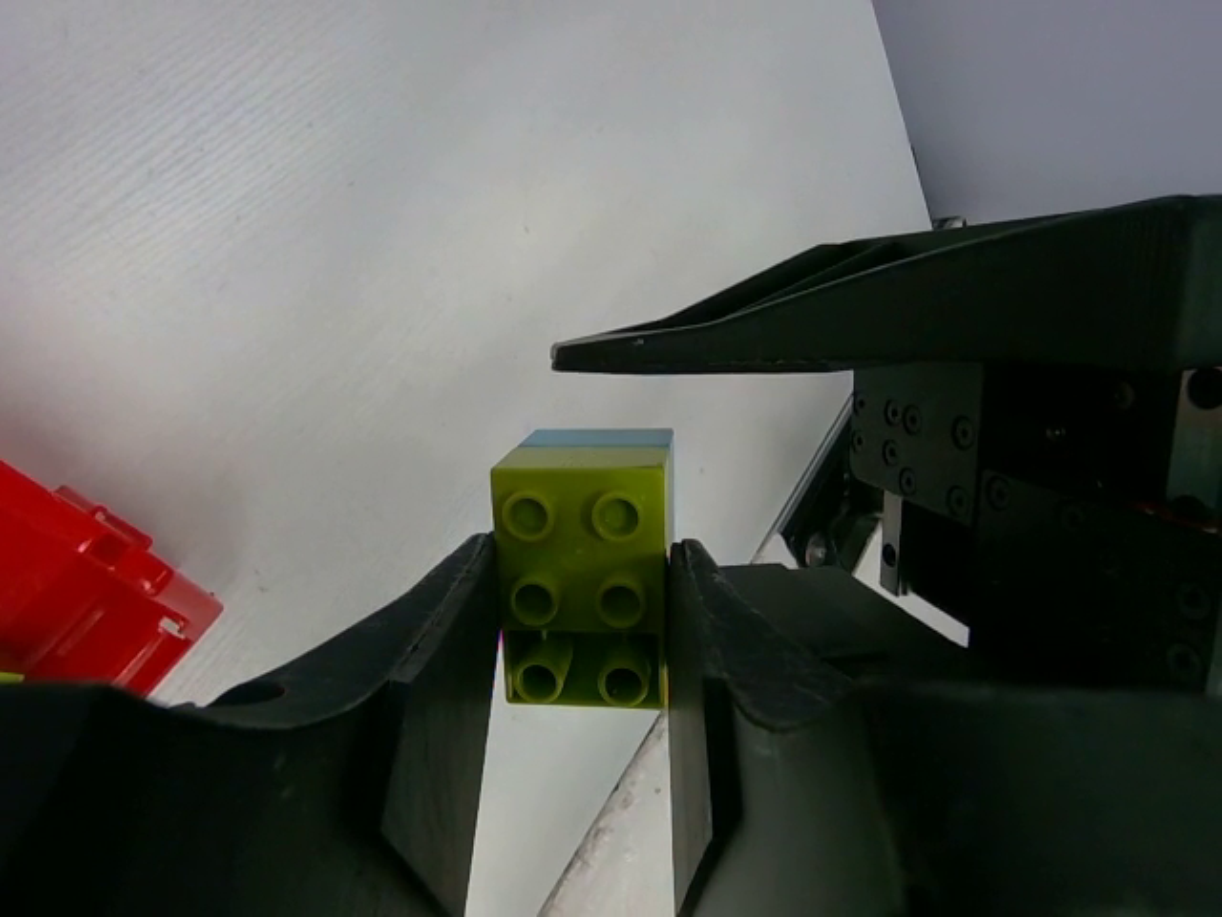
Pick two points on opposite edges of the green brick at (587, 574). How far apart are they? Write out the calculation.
Physical span ≈ 2.9 cm
Opposite edges: (499, 574), (663, 574)
Apparent span = 663 - 499 = 164 px
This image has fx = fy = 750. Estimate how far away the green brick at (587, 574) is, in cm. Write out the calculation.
Distance = focal length × physical span / apparent span = 750 × 2.9 / 164 = 13.3 cm
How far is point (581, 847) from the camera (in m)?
0.45
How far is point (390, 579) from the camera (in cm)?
33.5
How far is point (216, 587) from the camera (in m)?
0.28
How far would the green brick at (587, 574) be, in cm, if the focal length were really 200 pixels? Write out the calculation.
Distance = focal length × physical span / apparent span = 200 × 2.9 / 164 = 3.5 cm
